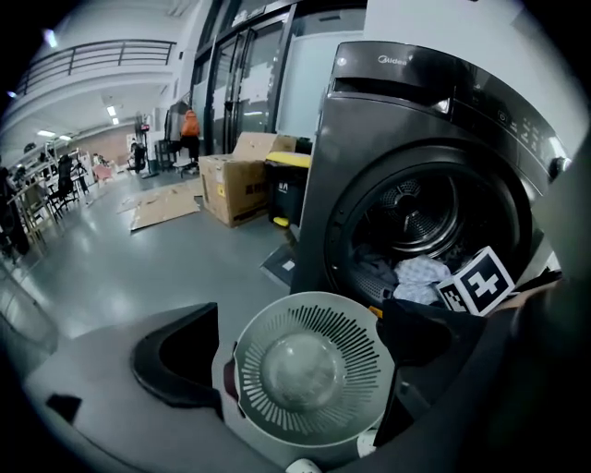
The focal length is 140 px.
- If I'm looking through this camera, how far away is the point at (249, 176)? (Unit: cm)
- 92.4 cm
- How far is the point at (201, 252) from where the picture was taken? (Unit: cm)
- 73.6 cm
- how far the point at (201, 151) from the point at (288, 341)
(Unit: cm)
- 322.3 cm
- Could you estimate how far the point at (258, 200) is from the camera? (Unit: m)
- 1.097 m
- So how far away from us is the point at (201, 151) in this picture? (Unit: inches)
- 83.6 in
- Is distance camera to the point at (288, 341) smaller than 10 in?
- nope
